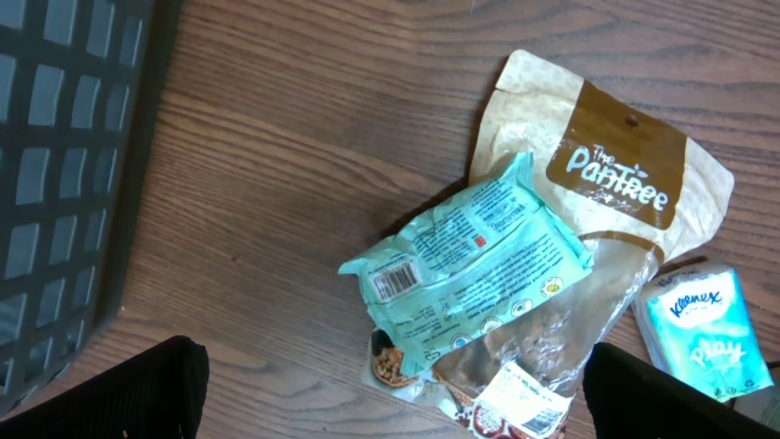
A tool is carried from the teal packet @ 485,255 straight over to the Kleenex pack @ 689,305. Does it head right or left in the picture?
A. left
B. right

B

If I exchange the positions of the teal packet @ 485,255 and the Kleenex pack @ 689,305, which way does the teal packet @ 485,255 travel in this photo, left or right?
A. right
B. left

A

